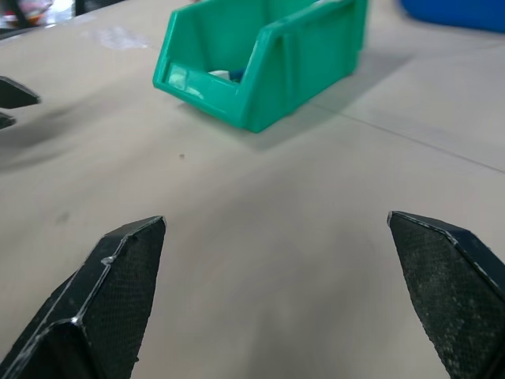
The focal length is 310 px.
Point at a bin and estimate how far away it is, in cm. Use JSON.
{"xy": [261, 63], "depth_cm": 19.9}
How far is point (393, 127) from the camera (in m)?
0.220
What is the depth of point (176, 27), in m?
0.257
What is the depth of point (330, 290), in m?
0.125
